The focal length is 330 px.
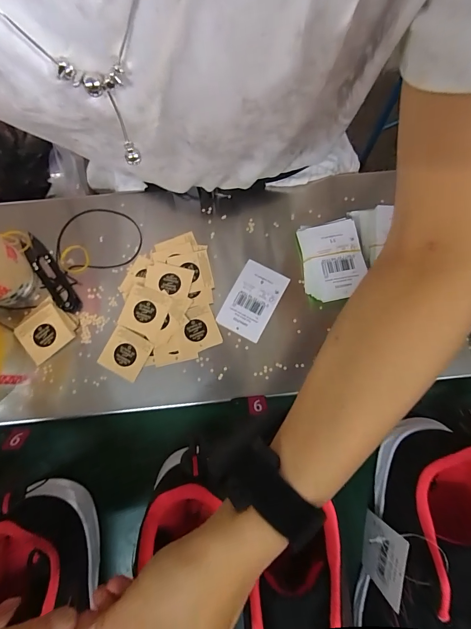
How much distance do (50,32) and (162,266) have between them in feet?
0.731

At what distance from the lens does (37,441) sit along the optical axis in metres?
0.337

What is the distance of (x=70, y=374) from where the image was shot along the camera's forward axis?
1.439 ft

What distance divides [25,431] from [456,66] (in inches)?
15.82

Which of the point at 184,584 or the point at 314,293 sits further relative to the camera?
the point at 314,293

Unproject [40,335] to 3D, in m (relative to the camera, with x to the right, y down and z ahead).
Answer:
(-0.194, 0.021, 0.328)

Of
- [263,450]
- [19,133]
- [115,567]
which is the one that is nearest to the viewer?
[263,450]

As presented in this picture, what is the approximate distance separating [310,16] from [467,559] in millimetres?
377

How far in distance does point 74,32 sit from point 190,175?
0.427 feet

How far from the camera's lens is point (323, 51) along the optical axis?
13.7 cm

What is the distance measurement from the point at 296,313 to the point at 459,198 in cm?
34.8

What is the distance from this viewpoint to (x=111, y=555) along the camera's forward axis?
0.318 metres

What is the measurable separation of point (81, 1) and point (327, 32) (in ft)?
0.309

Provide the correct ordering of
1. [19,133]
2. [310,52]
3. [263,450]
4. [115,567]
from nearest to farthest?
[310,52] → [263,450] → [115,567] → [19,133]

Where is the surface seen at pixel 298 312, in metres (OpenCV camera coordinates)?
(0.094, -0.002, 0.493)

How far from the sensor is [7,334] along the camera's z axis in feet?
1.054

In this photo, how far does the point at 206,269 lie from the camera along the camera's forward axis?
0.348 meters

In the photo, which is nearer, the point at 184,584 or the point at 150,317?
the point at 184,584

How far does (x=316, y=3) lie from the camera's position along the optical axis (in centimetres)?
12.2

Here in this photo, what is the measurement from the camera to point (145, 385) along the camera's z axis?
0.500 metres

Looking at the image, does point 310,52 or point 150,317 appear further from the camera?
point 150,317

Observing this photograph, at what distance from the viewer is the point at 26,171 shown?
1.780 feet

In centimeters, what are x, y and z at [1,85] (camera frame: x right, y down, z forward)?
(-10.9, -10.7, 15.4)
